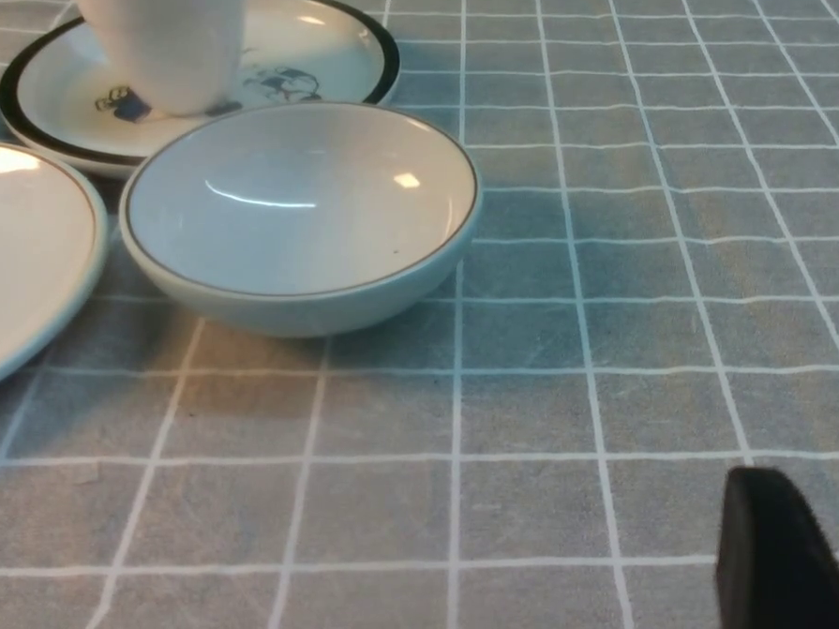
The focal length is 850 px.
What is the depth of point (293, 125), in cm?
36.0
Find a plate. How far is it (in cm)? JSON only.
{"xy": [322, 53], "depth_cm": 48.0}
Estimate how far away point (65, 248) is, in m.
0.334
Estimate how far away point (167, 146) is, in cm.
33.5
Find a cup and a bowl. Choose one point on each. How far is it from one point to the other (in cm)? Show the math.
Cup: at (159, 2), depth ~ 37.2 cm
Bowl: at (301, 210), depth ~ 36.2 cm
Gap across the image ~ 11.2 cm
Depth gap = 37.2 - 36.2 = 1.0 cm
Total distance = sqrt(gap across the image**2 + depth gap**2) = sqrt(11.2**2 + 1.0**2) = 11.2 cm
